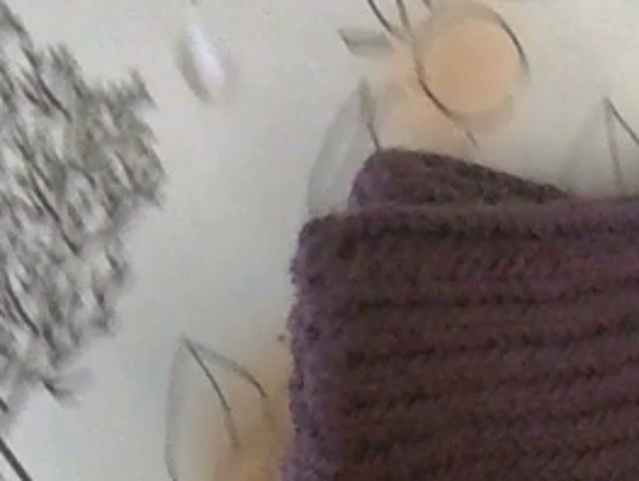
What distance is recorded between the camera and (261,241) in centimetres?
9.1

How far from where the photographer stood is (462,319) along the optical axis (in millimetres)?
83

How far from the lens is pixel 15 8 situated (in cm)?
9.0

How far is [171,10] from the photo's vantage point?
0.297 feet

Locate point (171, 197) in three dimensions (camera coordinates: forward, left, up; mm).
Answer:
(91, 13, 4)

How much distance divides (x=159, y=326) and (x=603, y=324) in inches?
1.62

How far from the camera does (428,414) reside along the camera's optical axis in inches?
3.14

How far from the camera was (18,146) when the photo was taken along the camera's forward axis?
0.091m

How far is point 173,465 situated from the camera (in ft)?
0.300

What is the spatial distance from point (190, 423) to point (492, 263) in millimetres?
33

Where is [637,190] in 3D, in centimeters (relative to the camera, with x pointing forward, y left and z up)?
(9.1, -3.1, 0.5)

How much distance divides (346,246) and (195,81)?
0.073ft

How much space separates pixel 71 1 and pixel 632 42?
52 millimetres

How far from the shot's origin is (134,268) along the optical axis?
0.299 ft

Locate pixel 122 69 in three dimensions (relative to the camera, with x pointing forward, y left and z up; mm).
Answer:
(91, 17, 15)

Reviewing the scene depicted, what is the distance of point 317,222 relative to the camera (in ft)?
0.273
